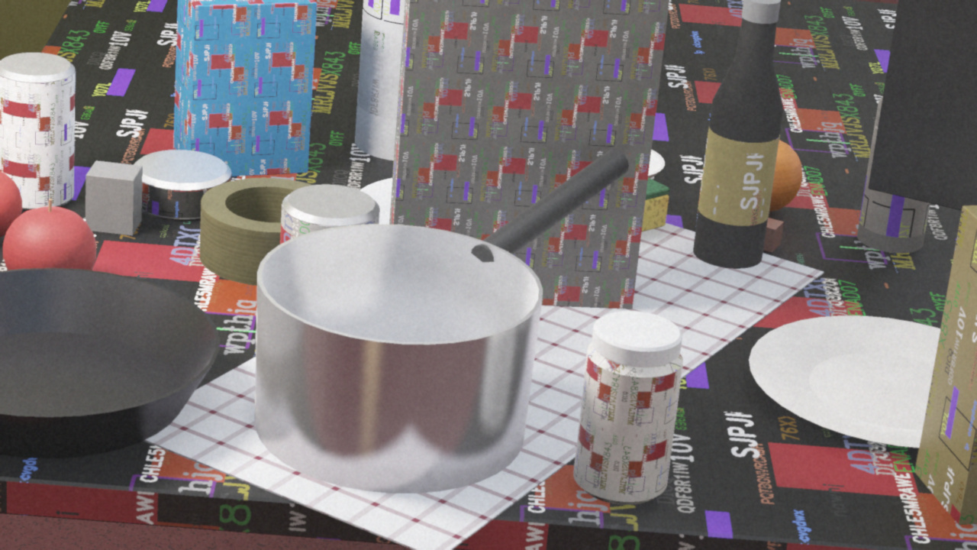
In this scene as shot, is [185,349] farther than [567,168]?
No

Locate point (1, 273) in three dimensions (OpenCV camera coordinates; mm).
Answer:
(-366, -1, 1756)

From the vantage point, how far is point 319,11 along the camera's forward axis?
253.7 cm

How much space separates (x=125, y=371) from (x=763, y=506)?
47.6 cm

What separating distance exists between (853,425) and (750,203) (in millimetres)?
305

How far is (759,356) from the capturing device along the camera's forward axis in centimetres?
180.8

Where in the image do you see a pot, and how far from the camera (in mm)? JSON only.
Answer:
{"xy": [399, 388], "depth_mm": 1557}

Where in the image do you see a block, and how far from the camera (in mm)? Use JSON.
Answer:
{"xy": [114, 198], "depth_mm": 1938}

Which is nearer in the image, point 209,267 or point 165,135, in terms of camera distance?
point 209,267

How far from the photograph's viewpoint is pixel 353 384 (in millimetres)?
1560

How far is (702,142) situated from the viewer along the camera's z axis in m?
2.267

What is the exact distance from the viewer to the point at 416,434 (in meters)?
1.574

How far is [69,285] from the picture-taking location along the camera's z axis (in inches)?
69.62

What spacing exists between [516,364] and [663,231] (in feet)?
1.583

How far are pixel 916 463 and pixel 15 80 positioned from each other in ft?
2.619

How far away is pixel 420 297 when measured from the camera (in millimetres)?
1742

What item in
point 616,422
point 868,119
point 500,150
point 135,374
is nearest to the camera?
point 616,422

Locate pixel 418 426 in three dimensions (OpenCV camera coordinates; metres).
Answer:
(-0.047, 0.102, 1.571)

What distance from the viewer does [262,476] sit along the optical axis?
1599 millimetres
